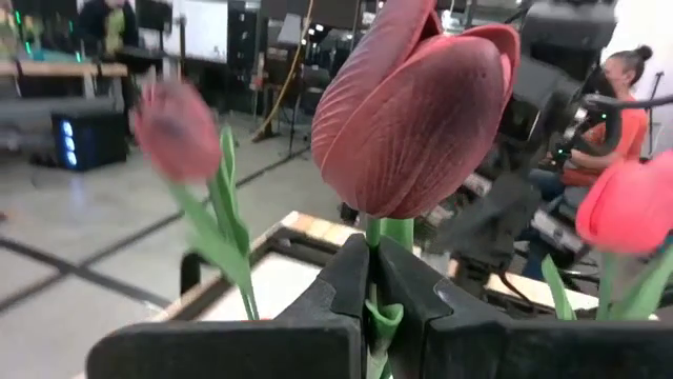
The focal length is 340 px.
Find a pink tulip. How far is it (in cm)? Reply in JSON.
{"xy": [419, 91], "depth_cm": 7.8}
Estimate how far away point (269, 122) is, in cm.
460.1
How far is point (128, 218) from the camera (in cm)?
227.5
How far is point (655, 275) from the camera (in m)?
0.17
